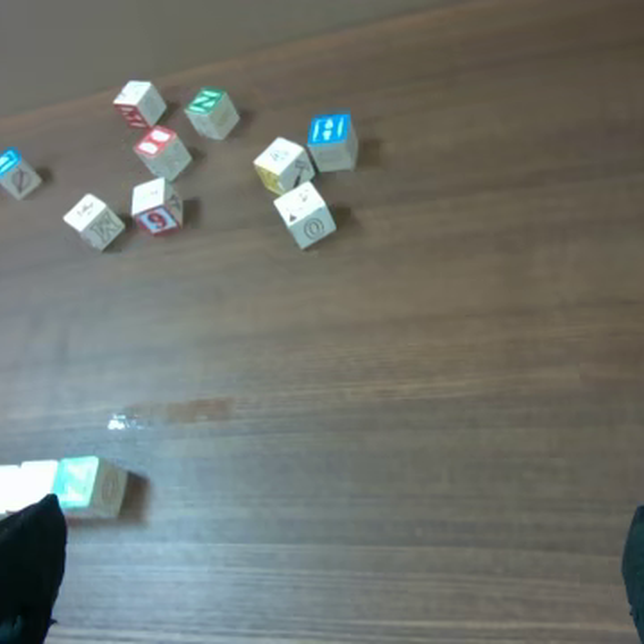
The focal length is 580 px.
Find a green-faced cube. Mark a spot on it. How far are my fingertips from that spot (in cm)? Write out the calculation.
Where the fingertips would meet: pixel (343, 533), depth ≈ 9.5 cm
Green-faced cube: pixel (213, 115), depth ≈ 50.2 cm
Ahead = object depth - fingertip depth = 50.2 - 9.5 = 40.7 cm
Right of the fingertips ≈ -11.4 cm
Down from the fingertips ≈ -21.2 cm
Total distance = sqrt(ahead^2 + right^2 + down^2) = sqrt(40.7^2 + (-11.4)^2 + (-21.2)^2) = 47.3 cm
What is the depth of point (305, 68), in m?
0.54
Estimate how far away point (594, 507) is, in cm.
29.1
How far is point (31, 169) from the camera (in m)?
0.56
